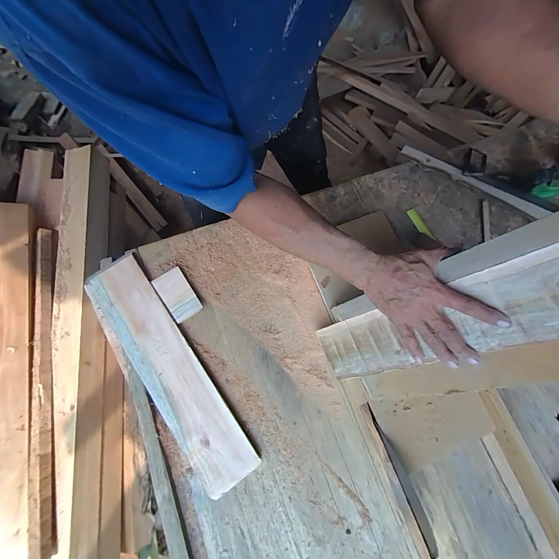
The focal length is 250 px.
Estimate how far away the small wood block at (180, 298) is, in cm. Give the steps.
Endpoints: (164, 273), (191, 317)
Physical size ~ 10.2 cm
Size in the image = sqrt((191 - 164)**2 + (317 - 273)**2) = 52 px
Distance from the camera = focal length * physical size / size in the image = 250 * 10.2 / 52 = 49.0 cm
